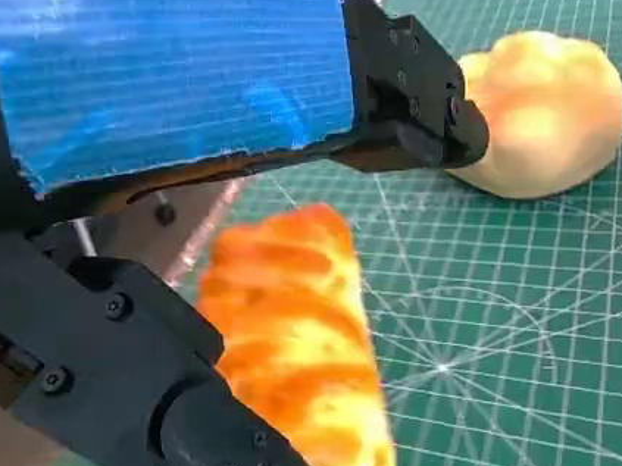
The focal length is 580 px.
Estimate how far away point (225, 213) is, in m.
0.28
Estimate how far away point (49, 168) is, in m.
0.06
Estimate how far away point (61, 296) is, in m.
0.07
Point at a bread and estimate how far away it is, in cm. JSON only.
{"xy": [547, 91], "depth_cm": 21.2}
